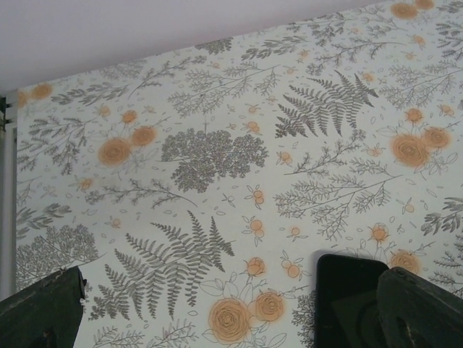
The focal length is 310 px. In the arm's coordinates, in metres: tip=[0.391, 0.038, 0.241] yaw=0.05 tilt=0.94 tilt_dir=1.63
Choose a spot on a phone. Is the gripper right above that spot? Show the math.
Phone: pixel (349, 328)
Where the gripper would land: (235, 326)
Gap right in the image ≈ 0.106 m
Gap up in the image ≈ -0.002 m
Image right, in the arm's axes = (cos(yaw), sin(yaw)) = (cos(0.05), sin(0.05)) = (0.999, 0.050)
Image up, in the arm's axes = (-sin(yaw), cos(yaw)) = (-0.050, 0.999)
Move = gap right × image right + gap up × image up = 0.106 × (0.999, 0.050) + (-0.002) × (-0.050, 0.999) = (0.106, 0.003) m
New position = tip + move = (0.391, 0.038) + (0.106, 0.003) = (0.497, 0.041) m
Distance to move = √(0.106² + 0.003²) = 0.106 m
Lined up (within 0.02 m)? 0.106 ≥ 0.02, so no
